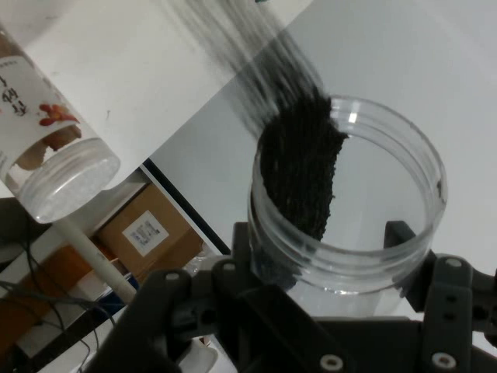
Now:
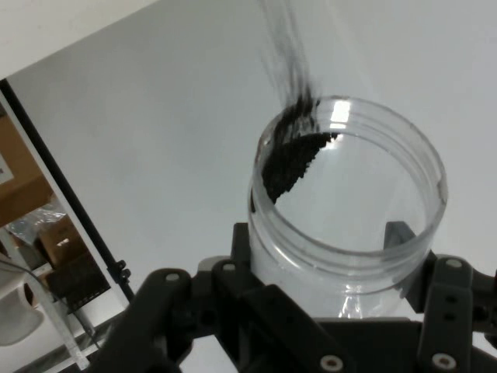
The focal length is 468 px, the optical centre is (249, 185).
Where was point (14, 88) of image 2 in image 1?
[154, 162]
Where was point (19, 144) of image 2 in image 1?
[167, 205]
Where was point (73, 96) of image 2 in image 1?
[201, 154]
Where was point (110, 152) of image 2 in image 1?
[242, 195]
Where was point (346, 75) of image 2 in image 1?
[456, 61]
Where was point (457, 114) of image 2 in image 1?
out of view
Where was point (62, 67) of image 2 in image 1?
[187, 131]
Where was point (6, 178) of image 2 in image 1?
[163, 236]
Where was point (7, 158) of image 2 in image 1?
[160, 219]
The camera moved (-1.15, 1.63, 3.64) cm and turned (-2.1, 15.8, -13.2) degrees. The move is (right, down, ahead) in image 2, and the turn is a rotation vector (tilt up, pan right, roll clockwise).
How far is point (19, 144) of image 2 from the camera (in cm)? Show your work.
Same point in image 1: (167, 205)
Lens distortion: small
With the camera's turn undone = (167, 205) rotated by (2.1, -15.8, 13.2) degrees = (24, 152)
Shift in y = 152 - 144 = 8 px, too small to triangulate
Estimated depth ≈ 120.6 cm
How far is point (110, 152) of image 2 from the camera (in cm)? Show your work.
Same point in image 1: (242, 195)
Lens distortion: small
With the camera's turn undone = (242, 195) rotated by (2.1, -15.8, 13.2) degrees = (110, 161)
Shift in y = 161 - 152 = 9 px, too small to triangulate
Estimated depth ≈ 108.0 cm
